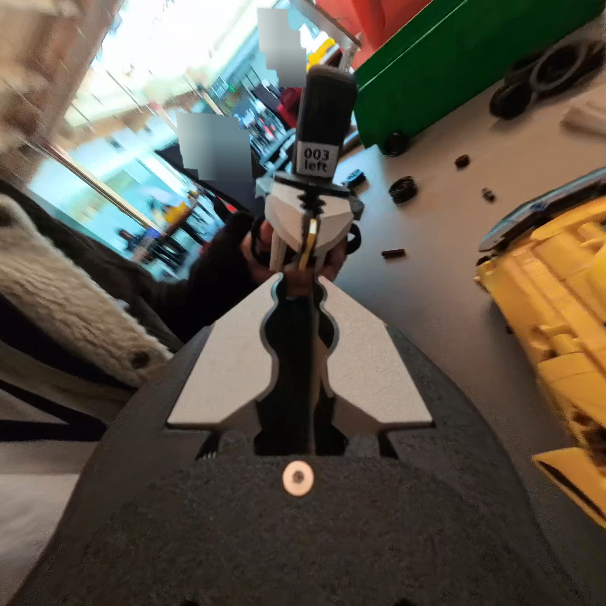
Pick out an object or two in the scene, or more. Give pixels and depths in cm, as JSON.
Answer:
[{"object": "plate", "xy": [310, 244], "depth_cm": 13.2}]

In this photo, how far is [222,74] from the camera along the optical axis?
4.99 m

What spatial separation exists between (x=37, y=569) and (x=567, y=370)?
151 mm

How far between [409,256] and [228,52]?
6.73m

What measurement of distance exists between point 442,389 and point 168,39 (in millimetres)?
6805

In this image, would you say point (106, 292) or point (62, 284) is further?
point (106, 292)

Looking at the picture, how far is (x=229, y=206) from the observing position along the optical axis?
85.99 inches

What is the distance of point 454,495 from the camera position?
0.155 feet

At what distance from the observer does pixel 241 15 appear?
4.47 meters

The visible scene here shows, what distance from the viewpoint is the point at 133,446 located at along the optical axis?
0.192 ft

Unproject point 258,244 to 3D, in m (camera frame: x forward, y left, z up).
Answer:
(0.207, 0.036, 0.048)

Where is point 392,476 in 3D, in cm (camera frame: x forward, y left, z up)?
(5.0, -1.7, -3.4)

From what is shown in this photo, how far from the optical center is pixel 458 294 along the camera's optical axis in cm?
19.2

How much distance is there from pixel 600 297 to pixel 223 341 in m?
0.14

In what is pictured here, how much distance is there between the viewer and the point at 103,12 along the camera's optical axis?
3269mm

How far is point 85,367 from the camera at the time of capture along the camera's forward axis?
9.21 inches

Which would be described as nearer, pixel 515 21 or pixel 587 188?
pixel 587 188

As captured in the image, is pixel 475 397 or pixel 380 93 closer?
pixel 475 397
